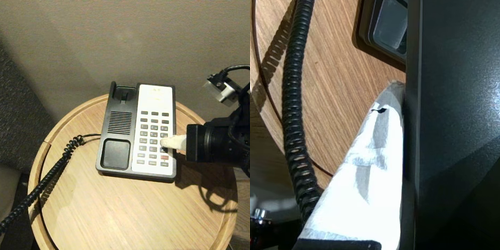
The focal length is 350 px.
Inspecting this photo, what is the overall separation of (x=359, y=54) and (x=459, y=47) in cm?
32.0

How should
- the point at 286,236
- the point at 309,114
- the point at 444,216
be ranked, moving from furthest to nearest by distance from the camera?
1. the point at 286,236
2. the point at 309,114
3. the point at 444,216

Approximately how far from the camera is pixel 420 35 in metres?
0.10

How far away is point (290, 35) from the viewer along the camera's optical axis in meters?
0.34

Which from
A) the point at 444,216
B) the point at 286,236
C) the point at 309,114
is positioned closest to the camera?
the point at 444,216

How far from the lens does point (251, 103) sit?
316 millimetres

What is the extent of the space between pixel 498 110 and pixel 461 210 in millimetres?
31

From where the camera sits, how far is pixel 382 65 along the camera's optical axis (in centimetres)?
44.1

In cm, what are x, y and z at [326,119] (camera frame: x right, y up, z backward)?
(-4.9, 0.6, -38.3)

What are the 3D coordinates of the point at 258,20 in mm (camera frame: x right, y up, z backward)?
(-100, 91, -320)

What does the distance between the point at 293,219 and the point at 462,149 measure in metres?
0.70

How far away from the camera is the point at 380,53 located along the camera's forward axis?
0.43 m

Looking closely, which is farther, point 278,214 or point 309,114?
point 278,214

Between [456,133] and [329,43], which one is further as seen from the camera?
[329,43]

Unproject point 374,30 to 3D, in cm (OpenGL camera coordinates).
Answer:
(0.1, 10.6, -39.1)

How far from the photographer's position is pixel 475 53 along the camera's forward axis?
0.326 ft

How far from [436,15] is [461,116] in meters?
0.03

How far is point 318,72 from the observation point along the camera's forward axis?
372 mm

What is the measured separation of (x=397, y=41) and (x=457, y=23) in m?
0.33

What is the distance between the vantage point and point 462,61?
100 mm

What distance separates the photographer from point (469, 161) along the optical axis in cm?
9.7

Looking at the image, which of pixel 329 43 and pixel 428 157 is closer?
pixel 428 157
